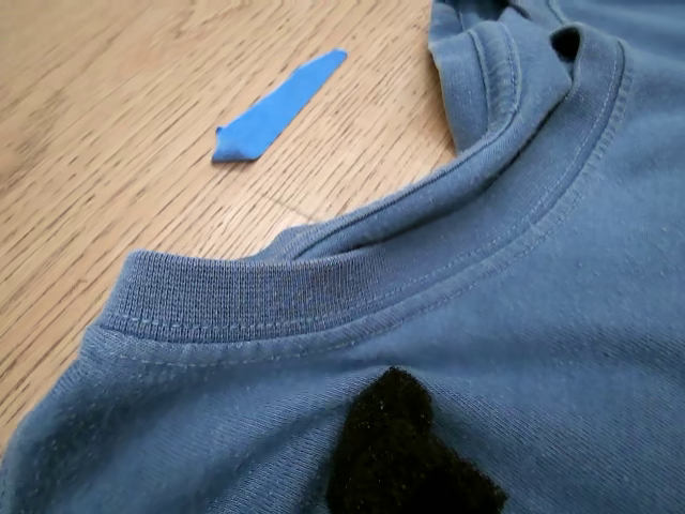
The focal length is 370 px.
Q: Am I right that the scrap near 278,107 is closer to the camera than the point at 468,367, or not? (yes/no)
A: no
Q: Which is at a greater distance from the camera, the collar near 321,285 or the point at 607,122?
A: the point at 607,122
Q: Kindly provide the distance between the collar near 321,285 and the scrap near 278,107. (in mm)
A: 71 mm
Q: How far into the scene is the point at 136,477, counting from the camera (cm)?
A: 6.6 cm
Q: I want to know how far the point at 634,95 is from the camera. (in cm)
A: 10.0 cm
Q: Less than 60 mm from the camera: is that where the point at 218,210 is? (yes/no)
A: no
